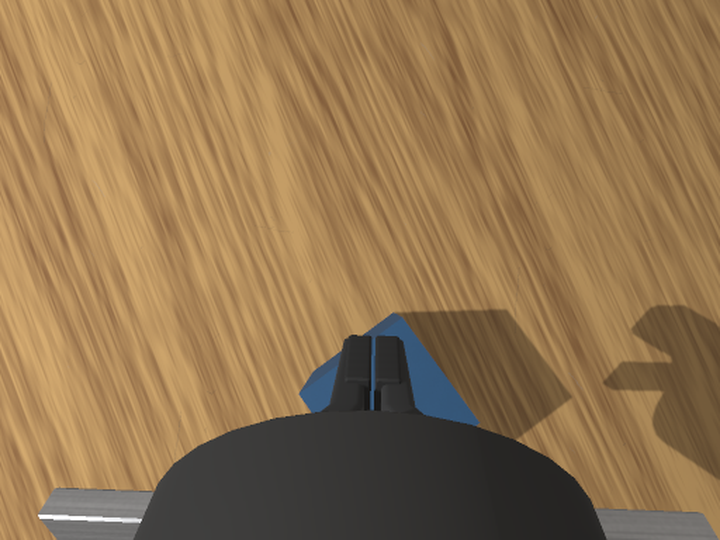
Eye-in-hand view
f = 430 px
**Question:** Estimate depth: point column 709, row 281. (in cm) Format: JSON
**Answer:** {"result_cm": 26.3}

**Question:** please estimate depth for point column 540, row 54
(in cm) Format: JSON
**Answer:** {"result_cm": 27.2}

**Question:** What distance is point column 703, row 7 from the camera at, in cm? Format: JSON
**Answer:** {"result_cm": 27.3}

**Question:** Tell me how far into the scene point column 346, row 123 sits, measured from the camera. (in cm) Format: JSON
**Answer:** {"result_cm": 27.0}

